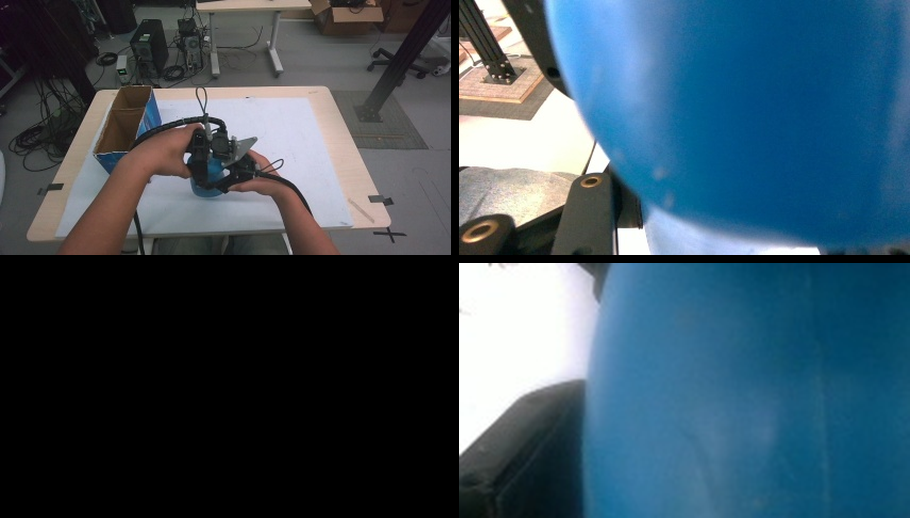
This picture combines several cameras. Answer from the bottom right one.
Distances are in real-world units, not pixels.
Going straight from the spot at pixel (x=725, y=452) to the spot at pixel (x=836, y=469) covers 14 millimetres.
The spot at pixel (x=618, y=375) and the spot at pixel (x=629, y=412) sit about 5 millimetres from each other.
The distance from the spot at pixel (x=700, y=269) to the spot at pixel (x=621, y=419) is 22 millimetres.
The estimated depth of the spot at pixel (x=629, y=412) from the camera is 71 millimetres.
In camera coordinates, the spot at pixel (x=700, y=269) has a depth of 69 millimetres.
